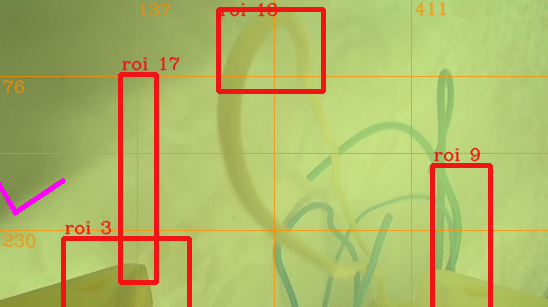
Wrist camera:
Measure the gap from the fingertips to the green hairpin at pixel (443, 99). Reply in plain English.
About 18.9 cm.

